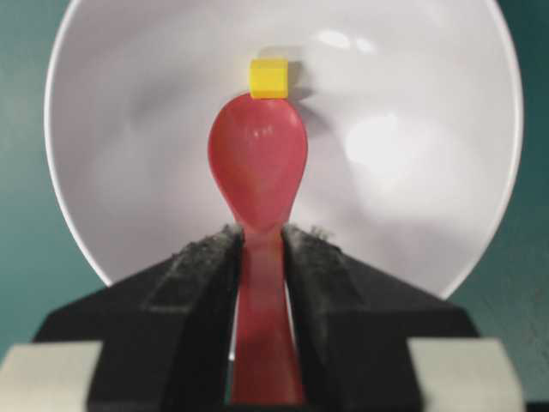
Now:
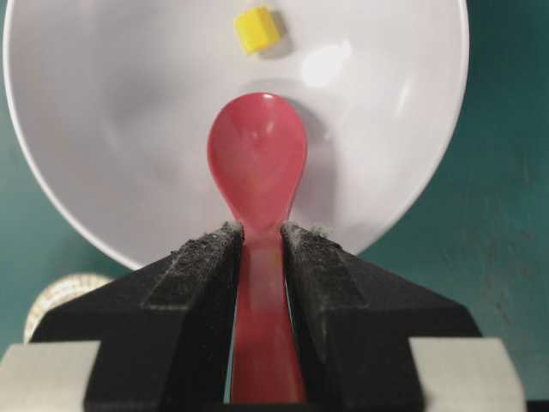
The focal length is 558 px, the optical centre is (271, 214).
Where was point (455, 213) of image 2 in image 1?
[500, 260]
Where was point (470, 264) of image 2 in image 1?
[515, 312]
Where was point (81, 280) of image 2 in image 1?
hidden
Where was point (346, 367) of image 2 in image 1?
on the gripper
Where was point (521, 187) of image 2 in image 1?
out of view
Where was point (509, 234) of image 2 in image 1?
out of view
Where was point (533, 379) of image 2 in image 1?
out of view
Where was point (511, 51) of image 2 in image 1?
out of view
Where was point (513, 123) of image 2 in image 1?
out of view
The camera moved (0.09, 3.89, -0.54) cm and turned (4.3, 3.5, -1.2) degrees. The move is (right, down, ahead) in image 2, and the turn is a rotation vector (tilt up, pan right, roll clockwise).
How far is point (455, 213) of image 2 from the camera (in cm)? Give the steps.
Same point in image 1: (500, 260)
Lens distortion: small
Corrected for the turn = (500, 260) rotated by (-4.3, -3.5, 1.2) degrees = (462, 305)
Parallax in y = 305 - 213 = 92 px
Pixels from centre = 305 - 214 = 91 px
Depth = (focal length * move down - pixels from centre * move ahead) / parallax = (558 * 3.89 - 91 * (-0.54)) / 92 = (2170.62 - (-49.14)) / 92 = 2219.76 / 92 = 24.1 cm
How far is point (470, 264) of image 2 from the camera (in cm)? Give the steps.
Same point in image 1: (515, 312)
Lens distortion: small
Corrected for the turn = (515, 312) rotated by (-4.3, -3.5, 1.2) degrees = (476, 358)
Parallax in y = 358 - 264 = 94 px
Pixels from centre = 358 - 214 = 144 px
Depth = (focal length * move down - pixels from centre * move ahead) / parallax = (558 * 3.89 - 144 * (-0.54)) / 94 = (2170.62 - (-77.76)) / 94 = 2248.38 / 94 = 23.9 cm
